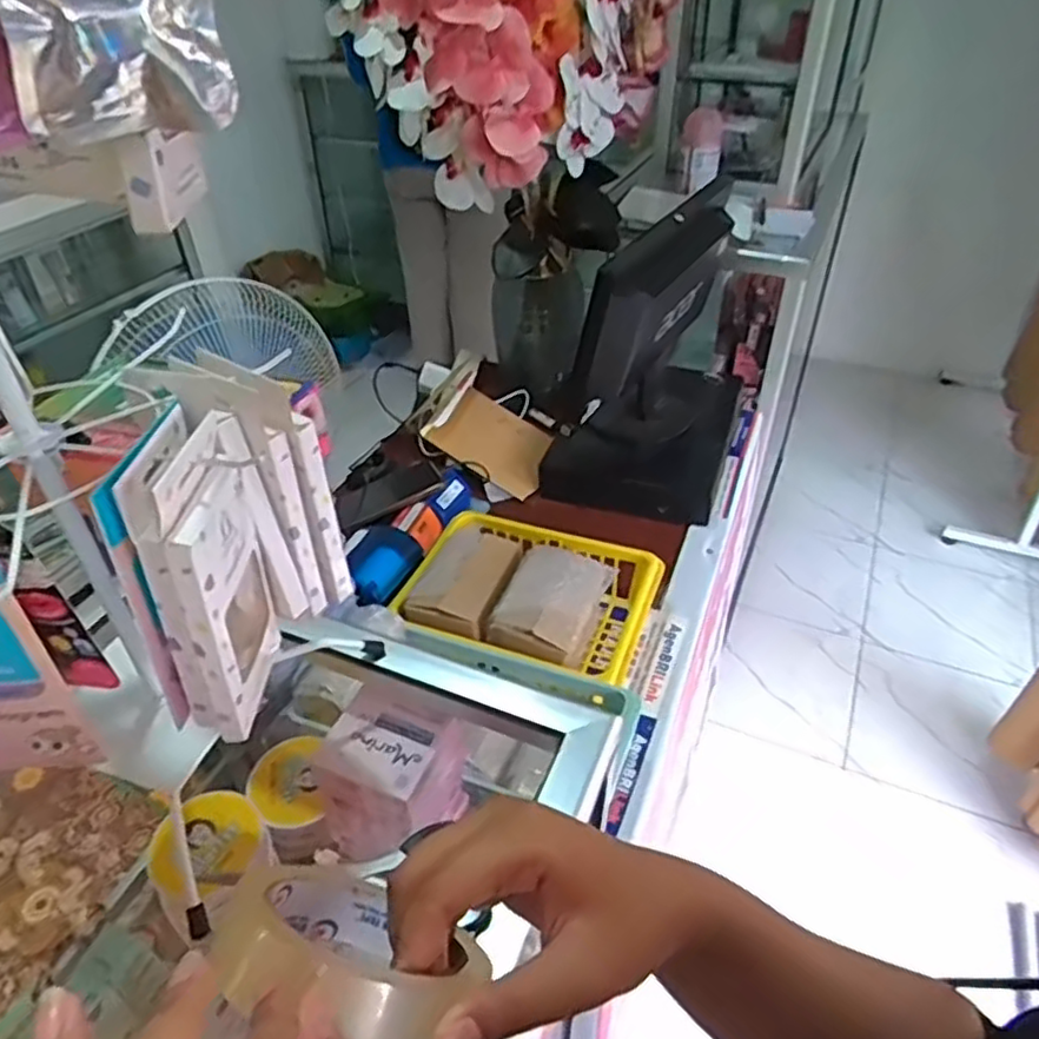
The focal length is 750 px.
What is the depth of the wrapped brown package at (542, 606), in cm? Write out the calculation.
Opposite edges: (568, 549), (531, 656)
Actual size ≈ 11.4 cm
Size in pixels = √((568 − 531)² + (656 − 549)²) = 113 px
Depth = focal length × actual size ÷ size in pixels = 750 × 11.4 ÷ 113 = 75.7 cm
